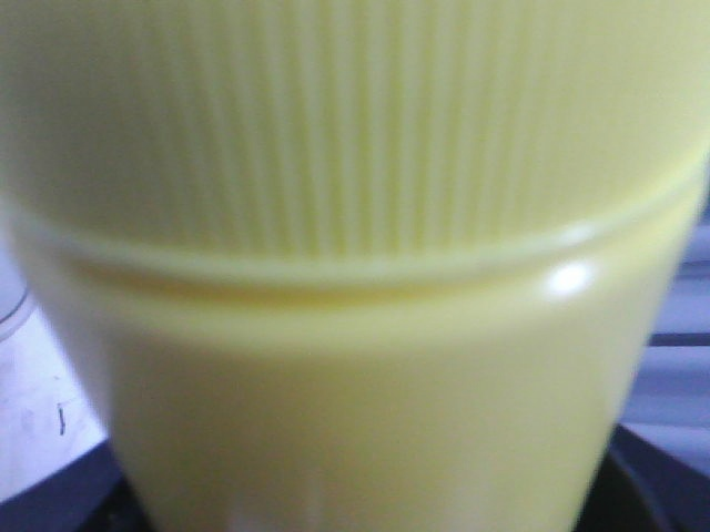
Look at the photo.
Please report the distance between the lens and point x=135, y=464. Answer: Somewhere near 6.1 cm.
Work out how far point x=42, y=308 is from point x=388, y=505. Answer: Best guess: 4.2 cm.
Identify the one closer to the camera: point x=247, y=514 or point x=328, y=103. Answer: Point x=328, y=103 is closer to the camera.
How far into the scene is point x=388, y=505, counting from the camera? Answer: I'd say 4.9 cm.
